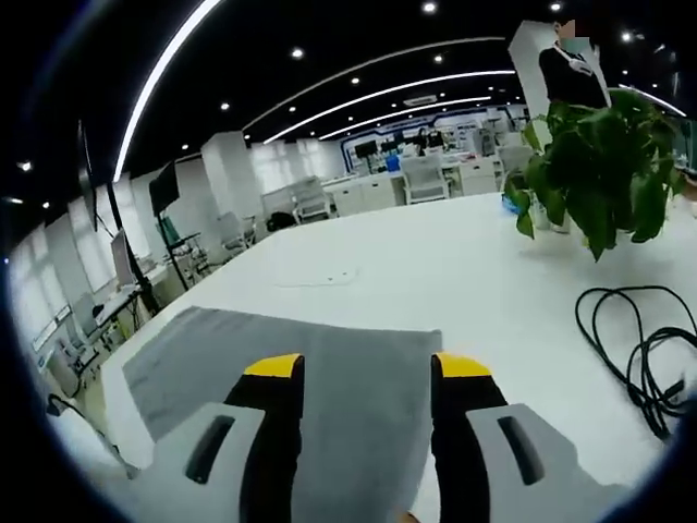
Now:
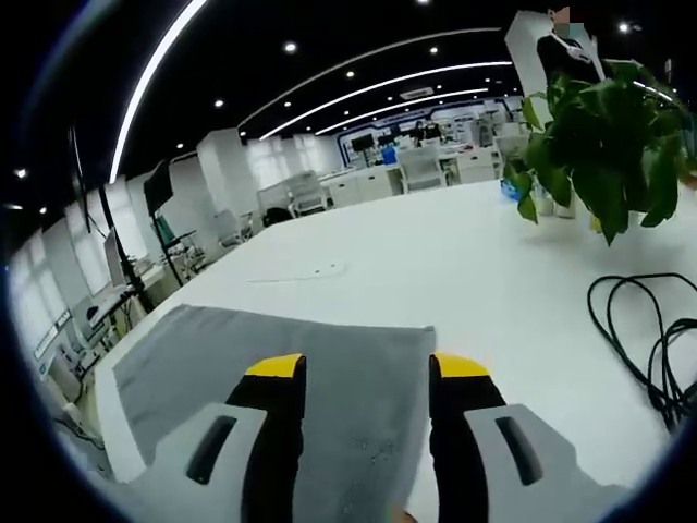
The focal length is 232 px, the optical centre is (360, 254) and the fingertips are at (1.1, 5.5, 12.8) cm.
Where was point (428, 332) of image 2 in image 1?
[435, 335]
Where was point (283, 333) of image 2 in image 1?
[300, 336]
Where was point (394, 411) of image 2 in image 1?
[399, 411]
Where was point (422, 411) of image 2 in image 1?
[425, 411]
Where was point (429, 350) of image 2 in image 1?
[433, 351]
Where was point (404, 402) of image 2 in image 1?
[409, 403]
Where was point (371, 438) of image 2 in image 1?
[376, 438]
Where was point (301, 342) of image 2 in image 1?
[317, 345]
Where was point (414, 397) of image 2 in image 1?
[419, 397]
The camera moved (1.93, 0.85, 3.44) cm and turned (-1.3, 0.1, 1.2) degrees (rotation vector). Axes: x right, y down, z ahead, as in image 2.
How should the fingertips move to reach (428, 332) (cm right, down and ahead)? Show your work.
Same point in image 1: (435, 335)
Lens distortion: small
With the camera's turn undone = (435, 335) rotated by (1.3, -0.1, -1.2) degrees = (436, 328)
Disparity in x = 436 - 428 = 8 px, too small to triangulate
Estimated depth ≈ 24.2 cm
Right of the camera ≈ 7.7 cm
Down from the camera ≈ 8.7 cm
Offset = (right, down, depth) - fingertips = (7.7, 8.7, 24.2) - (1.1, 5.5, 12.8) = (6.6, 3.2, 11.4) cm
Between the fingers? no
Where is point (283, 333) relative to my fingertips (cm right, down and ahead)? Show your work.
Same point in image 1: (300, 336)
Lens distortion: too large to triangulate
Estimated depth ≈ 31.3 cm
Right of the camera ≈ -11.3 cm
Down from the camera ≈ 11.7 cm
Offset = (right, down, depth) - fingertips = (-11.3, 11.7, 31.3) - (1.1, 5.5, 12.8) = (-12.4, 6.2, 18.5) cm
Between the fingers? no
